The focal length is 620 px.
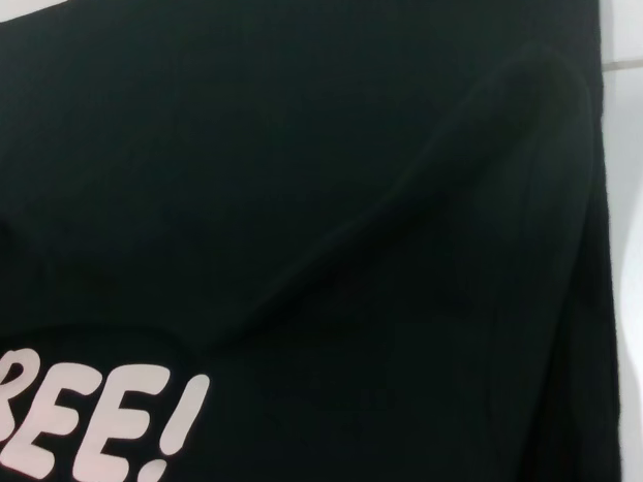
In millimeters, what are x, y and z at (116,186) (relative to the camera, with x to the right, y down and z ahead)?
(-124, -33, 381)

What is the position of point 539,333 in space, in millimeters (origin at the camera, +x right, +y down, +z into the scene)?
(80, 34, 230)

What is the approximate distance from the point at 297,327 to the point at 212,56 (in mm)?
227

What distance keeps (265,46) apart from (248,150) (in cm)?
8.7

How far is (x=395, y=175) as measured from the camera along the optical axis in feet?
0.983

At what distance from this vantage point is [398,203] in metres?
0.282

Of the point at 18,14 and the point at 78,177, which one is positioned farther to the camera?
the point at 18,14

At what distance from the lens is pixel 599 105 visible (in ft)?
0.913

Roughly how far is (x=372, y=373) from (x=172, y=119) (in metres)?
0.231

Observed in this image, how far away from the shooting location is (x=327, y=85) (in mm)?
358

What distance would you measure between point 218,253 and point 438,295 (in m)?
0.118

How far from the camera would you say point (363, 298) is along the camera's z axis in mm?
268

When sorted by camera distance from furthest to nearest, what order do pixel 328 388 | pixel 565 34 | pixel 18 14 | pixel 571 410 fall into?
1. pixel 18 14
2. pixel 565 34
3. pixel 328 388
4. pixel 571 410

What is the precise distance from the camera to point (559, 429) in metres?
0.213

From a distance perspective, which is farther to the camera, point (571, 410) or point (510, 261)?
point (510, 261)

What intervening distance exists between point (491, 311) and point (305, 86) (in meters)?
0.185

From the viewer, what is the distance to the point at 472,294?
249mm

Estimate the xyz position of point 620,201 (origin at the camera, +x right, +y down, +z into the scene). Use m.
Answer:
(0.121, -0.016, 0.254)

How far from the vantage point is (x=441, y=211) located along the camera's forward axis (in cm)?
27.5

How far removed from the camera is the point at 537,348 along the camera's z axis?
0.228 metres

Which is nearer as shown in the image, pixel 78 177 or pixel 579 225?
pixel 579 225

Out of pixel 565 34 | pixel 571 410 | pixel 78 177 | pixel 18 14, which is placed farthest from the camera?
pixel 18 14

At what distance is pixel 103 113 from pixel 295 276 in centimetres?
22.7
